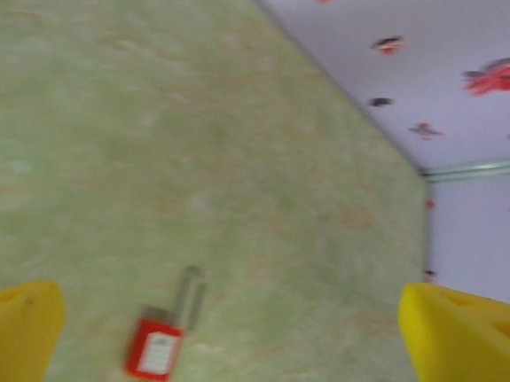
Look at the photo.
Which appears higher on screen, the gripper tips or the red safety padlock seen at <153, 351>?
The gripper tips
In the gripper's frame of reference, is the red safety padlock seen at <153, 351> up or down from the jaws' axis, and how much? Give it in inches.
Down: 8.4 inches
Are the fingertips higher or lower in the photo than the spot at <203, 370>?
Higher
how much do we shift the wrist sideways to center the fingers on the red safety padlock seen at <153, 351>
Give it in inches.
Left: 2.6 inches
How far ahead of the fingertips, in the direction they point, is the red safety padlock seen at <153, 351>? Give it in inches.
4.6 inches
